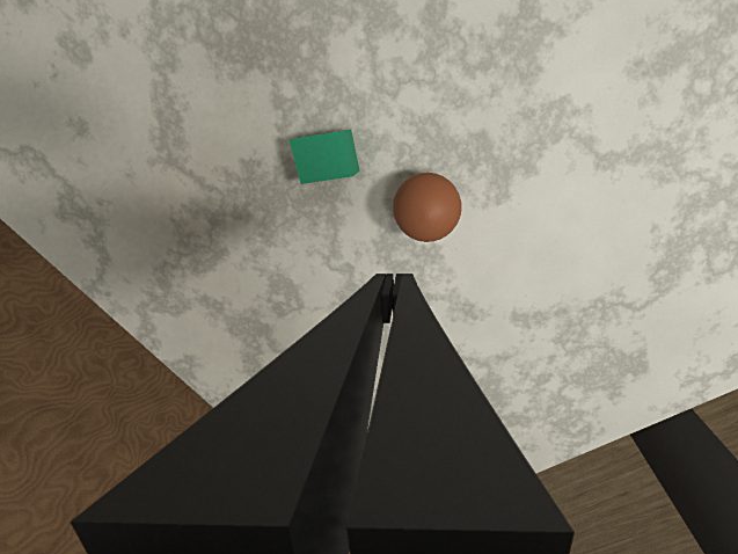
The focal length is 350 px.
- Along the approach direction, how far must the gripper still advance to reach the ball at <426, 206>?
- Around 9.0 cm forward.
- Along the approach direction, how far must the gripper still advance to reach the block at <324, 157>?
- Around 11.1 cm forward.
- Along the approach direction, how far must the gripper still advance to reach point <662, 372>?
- Around 13.0 cm forward.
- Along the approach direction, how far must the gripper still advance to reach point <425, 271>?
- Around 13.3 cm forward.
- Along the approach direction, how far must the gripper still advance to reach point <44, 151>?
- Around 13.6 cm forward.
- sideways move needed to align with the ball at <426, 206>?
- For the ball at <426, 206>: 1.1 cm to the right.
